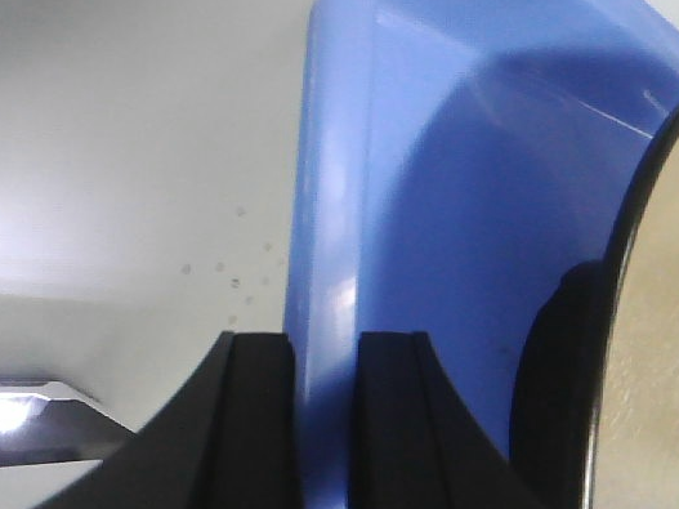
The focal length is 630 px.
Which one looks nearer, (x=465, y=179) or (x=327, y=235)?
(x=327, y=235)

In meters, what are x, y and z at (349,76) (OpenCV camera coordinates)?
(0.002, -0.033, 0.117)

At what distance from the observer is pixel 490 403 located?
217 mm

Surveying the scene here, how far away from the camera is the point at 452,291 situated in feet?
0.692

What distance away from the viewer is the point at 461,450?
81 mm

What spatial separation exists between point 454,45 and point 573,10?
38mm

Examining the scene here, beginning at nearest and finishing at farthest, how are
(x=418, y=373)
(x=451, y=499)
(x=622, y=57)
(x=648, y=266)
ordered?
1. (x=451, y=499)
2. (x=418, y=373)
3. (x=648, y=266)
4. (x=622, y=57)

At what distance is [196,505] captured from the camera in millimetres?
68

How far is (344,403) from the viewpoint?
4.09 inches

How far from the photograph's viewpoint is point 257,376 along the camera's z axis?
0.095 metres

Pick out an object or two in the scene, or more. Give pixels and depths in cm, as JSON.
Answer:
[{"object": "tray", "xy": [330, 192], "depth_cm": 11.4}]

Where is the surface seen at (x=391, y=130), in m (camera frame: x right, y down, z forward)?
(0.016, -0.039, 0.198)

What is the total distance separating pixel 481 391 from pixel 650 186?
0.313ft

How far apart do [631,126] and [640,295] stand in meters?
0.110

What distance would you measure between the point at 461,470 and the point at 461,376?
0.139 meters

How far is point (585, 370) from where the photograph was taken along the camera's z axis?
0.130m

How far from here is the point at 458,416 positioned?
0.289ft

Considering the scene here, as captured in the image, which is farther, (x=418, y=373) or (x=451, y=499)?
(x=418, y=373)
